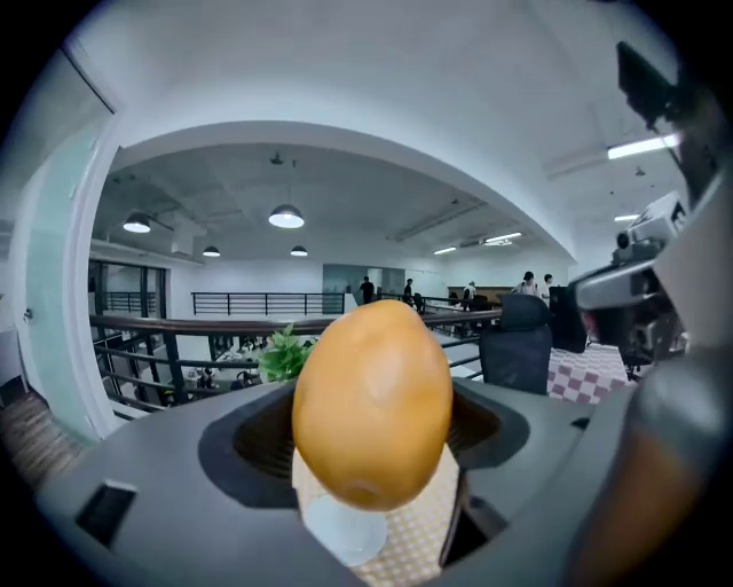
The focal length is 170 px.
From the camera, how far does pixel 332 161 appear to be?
2.52 m

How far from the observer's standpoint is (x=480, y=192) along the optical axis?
4.481 ft

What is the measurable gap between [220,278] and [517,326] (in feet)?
23.71

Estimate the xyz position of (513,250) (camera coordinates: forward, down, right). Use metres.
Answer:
(4.723, -1.506, 4.906)

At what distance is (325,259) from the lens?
594.1 centimetres

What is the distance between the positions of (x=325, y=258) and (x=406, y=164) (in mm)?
5119

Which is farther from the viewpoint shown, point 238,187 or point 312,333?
point 238,187

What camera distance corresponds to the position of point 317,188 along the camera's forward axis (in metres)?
3.32

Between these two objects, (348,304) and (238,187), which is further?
(348,304)

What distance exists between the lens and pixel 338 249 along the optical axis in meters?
6.00

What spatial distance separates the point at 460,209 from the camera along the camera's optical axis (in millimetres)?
3823

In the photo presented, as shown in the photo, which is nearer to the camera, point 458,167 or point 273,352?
point 273,352

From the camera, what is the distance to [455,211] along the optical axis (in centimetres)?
392.6

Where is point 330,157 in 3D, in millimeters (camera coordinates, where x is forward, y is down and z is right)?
(2434, -2324, -635)

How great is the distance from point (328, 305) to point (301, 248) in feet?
7.50

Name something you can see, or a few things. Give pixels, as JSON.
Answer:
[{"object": "food", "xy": [372, 401]}]

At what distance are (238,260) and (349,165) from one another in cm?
488.1

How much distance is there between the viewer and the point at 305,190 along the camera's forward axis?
337.8cm
